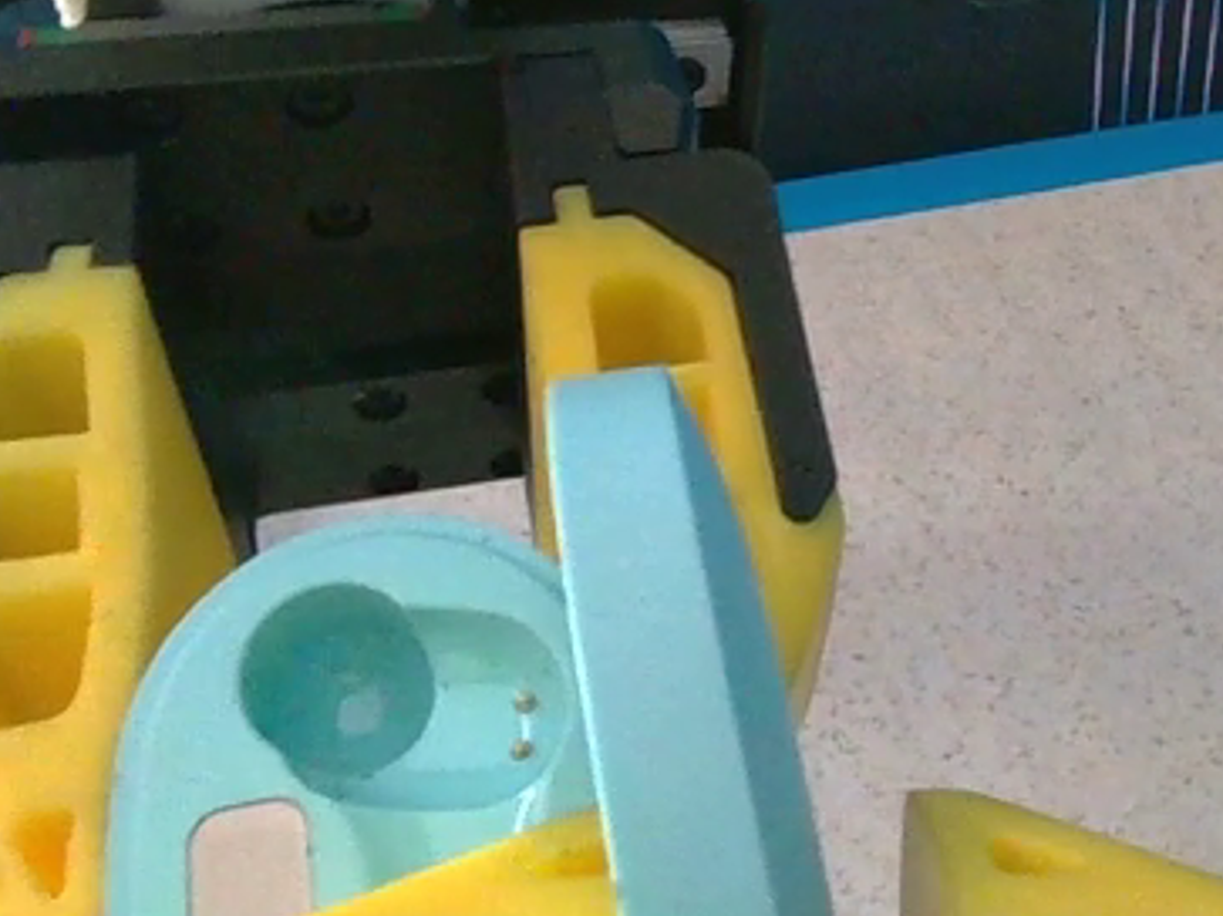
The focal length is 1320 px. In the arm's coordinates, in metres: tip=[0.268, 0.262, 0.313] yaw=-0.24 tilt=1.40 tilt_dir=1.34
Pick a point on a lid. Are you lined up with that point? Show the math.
Lid: pixel (695, 793)
Going straight down, the gripper lands at: (802, 856)
Error right in the image ≈ -0.005 m
Error up in the image ≈ -0.014 m (measured in the arm's xy plane; from this camera angle, the point appears above the landing spot)
Image right, in the arm's axes = (cos(yaw), sin(yaw)) = (cos(-0.24), sin(-0.24)) = (0.971, -0.238)
Image up, in the arm's axes = (-sin(yaw), cos(yaw)) = (0.238, 0.971)
Move = error right × image right + error up × image up = -0.005 × (0.971, -0.238) + (-0.014) × (0.238, 0.971) = (-0.008, -0.012) m
Goal = tip + move = (0.268, 0.262) + (-0.008, -0.012) = (0.260, 0.250) m
Distance to move = √((-0.008)² + (-0.012)²) = 0.014 m
Lined up (within 0.02 m)? 0.014 < 0.02, so yes
